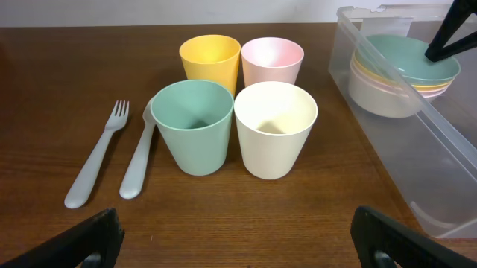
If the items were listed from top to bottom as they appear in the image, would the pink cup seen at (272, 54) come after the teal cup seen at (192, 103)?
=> no
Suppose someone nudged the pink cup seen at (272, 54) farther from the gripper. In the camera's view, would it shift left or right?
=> right
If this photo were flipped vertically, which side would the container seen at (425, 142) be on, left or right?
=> right
